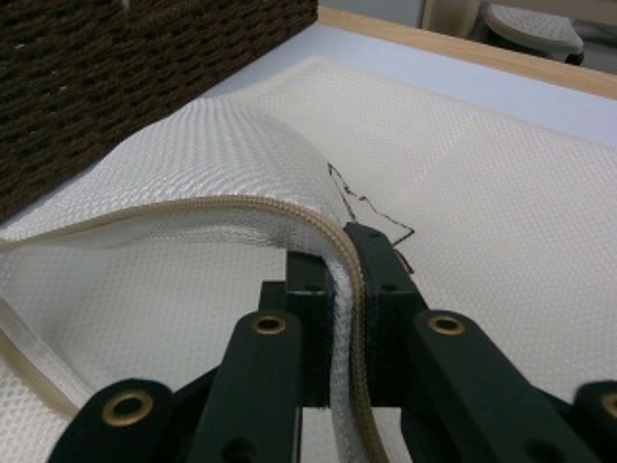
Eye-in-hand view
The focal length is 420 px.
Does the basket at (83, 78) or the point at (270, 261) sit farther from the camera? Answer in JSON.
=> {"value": "basket at (83, 78)"}
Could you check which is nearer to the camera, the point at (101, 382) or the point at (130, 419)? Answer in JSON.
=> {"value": "point at (130, 419)"}
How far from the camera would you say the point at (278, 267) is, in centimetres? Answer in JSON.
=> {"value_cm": 21.4}
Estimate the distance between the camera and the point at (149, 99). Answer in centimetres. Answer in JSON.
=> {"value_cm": 29.5}
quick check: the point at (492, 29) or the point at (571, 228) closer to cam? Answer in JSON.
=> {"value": "point at (571, 228)"}
